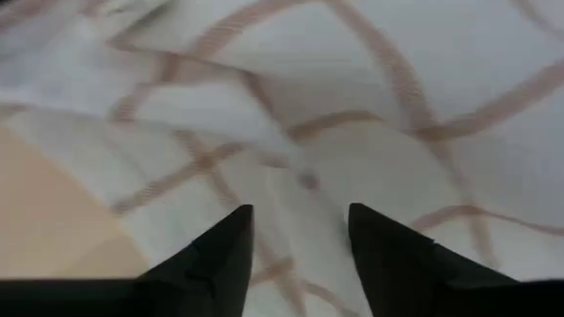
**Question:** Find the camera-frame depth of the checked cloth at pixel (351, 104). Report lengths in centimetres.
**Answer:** The checked cloth at pixel (351, 104) sits about 13 centimetres away.

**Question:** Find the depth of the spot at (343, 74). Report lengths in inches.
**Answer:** Approximately 5 inches.

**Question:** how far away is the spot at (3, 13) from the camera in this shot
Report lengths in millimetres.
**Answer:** Around 128 millimetres.

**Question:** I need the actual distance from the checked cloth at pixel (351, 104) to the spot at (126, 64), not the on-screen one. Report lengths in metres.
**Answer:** Approximately 0.10 metres.

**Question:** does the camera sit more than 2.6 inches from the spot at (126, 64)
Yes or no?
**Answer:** yes

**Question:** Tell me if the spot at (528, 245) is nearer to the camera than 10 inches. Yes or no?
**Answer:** yes

